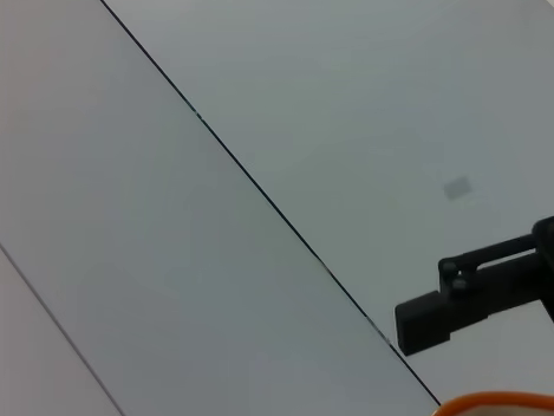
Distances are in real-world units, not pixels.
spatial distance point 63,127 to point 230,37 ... 0.262 metres.
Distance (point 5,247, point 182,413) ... 0.214 metres.
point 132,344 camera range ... 0.652 metres.
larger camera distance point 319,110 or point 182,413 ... Point 319,110.
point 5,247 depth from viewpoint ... 0.627 metres.
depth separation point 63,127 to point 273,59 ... 0.134 metres.
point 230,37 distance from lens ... 0.913 metres.
